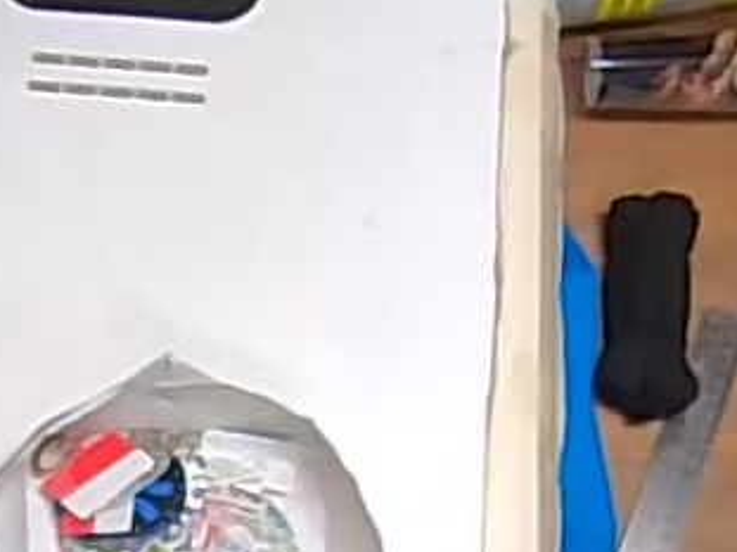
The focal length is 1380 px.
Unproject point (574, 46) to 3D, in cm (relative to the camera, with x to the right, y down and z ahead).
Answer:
(11.7, -13.4, 86.7)

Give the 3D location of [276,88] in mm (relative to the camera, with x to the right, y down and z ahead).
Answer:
(-45, -86, 652)

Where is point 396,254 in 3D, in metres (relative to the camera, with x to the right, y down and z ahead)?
(0.011, -0.009, 0.626)

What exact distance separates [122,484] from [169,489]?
0.02m

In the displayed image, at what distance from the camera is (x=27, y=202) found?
61.9cm

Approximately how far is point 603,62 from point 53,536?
46.6cm

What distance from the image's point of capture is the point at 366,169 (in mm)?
639

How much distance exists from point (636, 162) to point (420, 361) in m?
0.31

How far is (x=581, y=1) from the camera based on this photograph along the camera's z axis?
86.4cm

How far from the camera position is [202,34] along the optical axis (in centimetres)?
65.9

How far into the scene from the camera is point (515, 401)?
1.974 ft

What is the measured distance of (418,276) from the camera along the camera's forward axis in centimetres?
62.3

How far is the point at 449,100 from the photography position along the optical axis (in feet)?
2.15

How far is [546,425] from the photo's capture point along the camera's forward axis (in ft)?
2.01

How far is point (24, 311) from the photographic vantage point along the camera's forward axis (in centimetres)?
59.3

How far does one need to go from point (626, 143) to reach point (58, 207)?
1.291ft

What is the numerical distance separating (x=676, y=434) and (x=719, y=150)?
18.1cm
